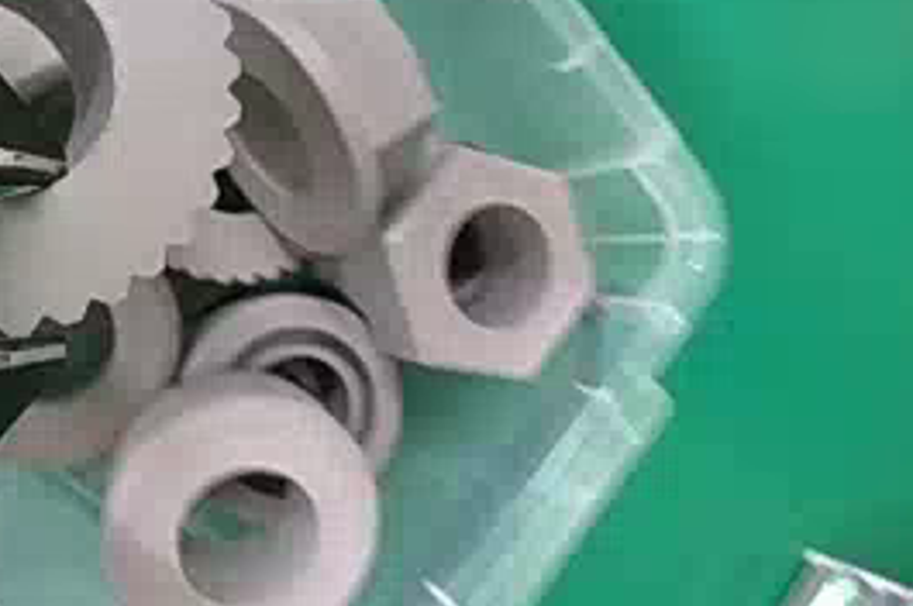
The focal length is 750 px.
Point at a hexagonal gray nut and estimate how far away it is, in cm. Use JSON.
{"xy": [470, 280], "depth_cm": 35.5}
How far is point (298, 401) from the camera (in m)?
0.26
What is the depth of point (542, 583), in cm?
26.8
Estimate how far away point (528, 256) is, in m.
0.32
